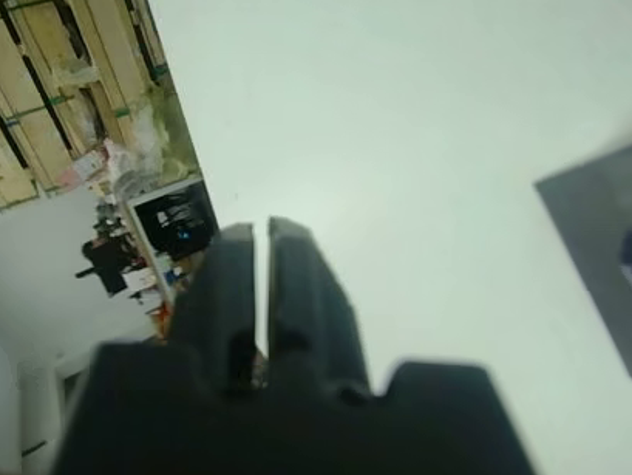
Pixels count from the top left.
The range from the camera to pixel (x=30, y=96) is 237cm.
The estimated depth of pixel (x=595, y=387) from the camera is 16cm.
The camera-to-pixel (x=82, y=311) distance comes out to 390cm.
